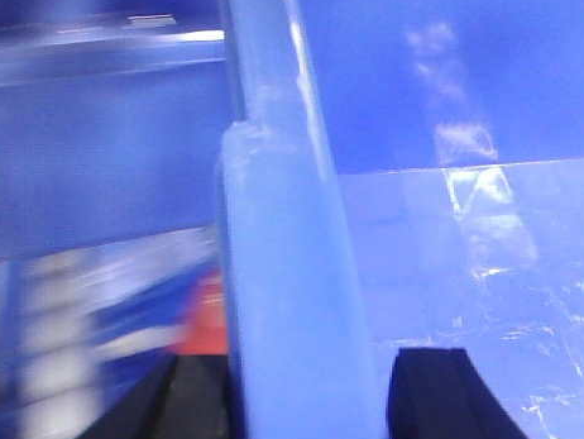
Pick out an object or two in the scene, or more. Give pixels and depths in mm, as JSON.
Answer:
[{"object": "blue bin", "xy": [520, 84], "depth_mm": 288}]

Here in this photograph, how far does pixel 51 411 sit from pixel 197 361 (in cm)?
35.6

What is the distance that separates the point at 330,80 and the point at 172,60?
123mm

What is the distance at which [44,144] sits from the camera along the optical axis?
1.170ft

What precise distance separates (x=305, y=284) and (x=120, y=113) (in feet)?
0.954

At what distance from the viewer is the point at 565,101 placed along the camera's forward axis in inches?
11.94

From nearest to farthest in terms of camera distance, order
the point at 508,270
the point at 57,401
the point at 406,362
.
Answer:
the point at 406,362 → the point at 508,270 → the point at 57,401

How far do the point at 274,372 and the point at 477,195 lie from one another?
0.265 meters

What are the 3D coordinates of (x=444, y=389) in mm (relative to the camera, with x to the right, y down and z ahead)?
(22, 25, 93)

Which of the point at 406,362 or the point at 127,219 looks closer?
the point at 406,362

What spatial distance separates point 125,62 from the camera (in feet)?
1.184

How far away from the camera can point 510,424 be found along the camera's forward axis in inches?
3.39

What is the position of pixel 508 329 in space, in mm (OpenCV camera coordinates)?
(103, 52, 298)

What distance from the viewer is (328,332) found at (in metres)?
0.096

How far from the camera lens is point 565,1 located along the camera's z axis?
0.819 feet

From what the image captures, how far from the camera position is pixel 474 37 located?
0.257m

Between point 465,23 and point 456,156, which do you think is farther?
point 456,156

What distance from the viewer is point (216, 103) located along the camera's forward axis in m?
0.348
